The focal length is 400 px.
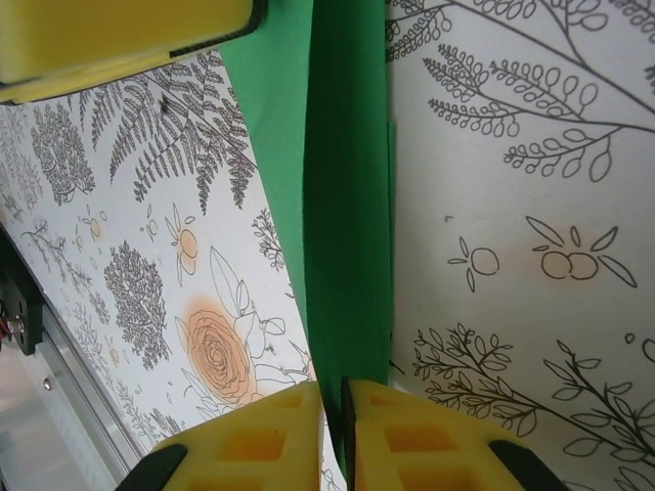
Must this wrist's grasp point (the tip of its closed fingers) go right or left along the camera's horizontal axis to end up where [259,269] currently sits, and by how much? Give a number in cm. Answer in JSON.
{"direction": "left", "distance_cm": 2.3}

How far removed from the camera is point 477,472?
0.056 meters

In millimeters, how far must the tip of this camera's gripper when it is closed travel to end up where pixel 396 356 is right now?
18

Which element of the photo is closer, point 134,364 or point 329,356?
point 329,356

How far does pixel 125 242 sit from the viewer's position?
7.02 inches

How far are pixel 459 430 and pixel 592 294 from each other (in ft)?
0.109

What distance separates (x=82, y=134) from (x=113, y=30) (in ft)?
0.507

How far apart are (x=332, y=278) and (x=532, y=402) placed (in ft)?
0.161

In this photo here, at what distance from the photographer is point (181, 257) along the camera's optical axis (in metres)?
0.151

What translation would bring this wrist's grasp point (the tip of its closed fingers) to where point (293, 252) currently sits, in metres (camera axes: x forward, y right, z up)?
(0.015, -0.011, 0.034)

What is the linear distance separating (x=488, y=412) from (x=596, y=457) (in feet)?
0.066

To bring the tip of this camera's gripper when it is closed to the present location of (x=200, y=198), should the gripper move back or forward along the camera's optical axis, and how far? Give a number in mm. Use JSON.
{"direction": "forward", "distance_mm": 42}

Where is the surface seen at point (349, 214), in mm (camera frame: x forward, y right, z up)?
(92, 4, 7)

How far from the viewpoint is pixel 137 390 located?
0.684 ft

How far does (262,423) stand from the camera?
7.0cm

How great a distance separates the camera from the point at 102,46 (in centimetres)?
5.4

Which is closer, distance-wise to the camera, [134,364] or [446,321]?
[446,321]

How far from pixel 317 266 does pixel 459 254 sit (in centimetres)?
3.1

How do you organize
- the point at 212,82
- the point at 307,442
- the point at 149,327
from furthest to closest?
the point at 149,327, the point at 212,82, the point at 307,442

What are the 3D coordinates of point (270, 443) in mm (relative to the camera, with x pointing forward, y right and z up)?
(70, -11, -35)

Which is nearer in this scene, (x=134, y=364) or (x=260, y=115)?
(x=260, y=115)

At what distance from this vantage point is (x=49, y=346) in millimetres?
296

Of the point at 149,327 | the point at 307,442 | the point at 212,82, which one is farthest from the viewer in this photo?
the point at 149,327

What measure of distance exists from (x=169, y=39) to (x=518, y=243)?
0.227 feet

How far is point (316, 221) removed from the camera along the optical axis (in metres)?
0.093

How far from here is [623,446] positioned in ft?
0.234

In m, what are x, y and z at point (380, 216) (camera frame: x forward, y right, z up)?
(0.089, 0.011, 0.006)
